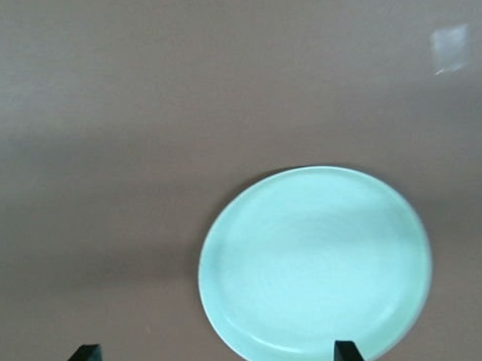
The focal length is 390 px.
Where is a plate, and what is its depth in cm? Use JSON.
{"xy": [316, 260], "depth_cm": 32.3}
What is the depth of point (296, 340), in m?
0.343
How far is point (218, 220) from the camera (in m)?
0.308
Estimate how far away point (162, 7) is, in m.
0.271
